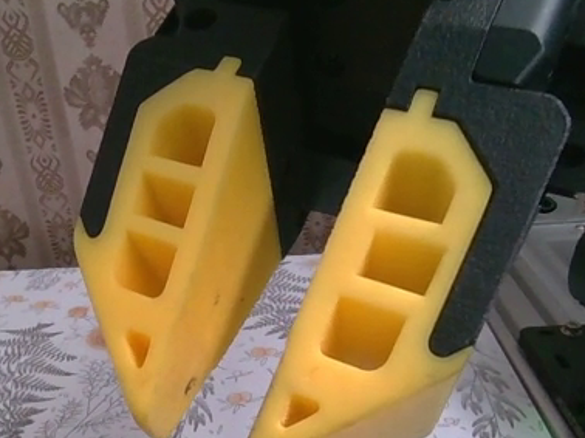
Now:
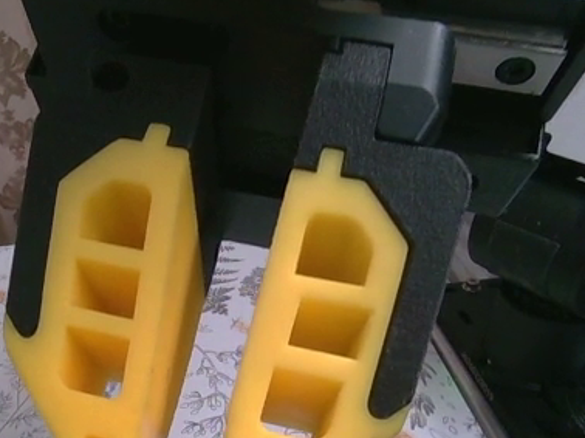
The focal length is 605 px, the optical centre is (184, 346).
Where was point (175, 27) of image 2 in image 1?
moved
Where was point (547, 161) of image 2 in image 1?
out of view
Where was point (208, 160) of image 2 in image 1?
moved
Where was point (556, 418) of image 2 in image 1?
out of view
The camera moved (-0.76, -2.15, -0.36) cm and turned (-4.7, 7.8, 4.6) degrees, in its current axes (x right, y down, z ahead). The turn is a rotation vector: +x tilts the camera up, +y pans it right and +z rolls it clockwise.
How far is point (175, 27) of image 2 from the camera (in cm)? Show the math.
In image 1: it moved, so can't triangulate
Estimated depth ~ 9.9 cm
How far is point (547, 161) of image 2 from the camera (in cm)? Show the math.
In image 1: out of view, so can't triangulate
Estimated depth ~ 31.8 cm
